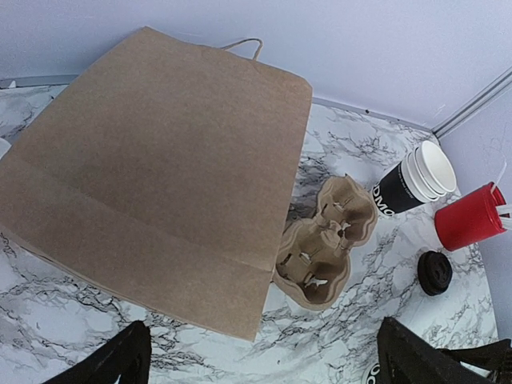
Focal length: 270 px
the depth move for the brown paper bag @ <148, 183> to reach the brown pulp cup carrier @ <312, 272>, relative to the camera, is farther
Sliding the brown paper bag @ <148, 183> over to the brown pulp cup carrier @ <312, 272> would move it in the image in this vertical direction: down.
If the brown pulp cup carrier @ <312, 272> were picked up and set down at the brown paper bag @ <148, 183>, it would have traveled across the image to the left.
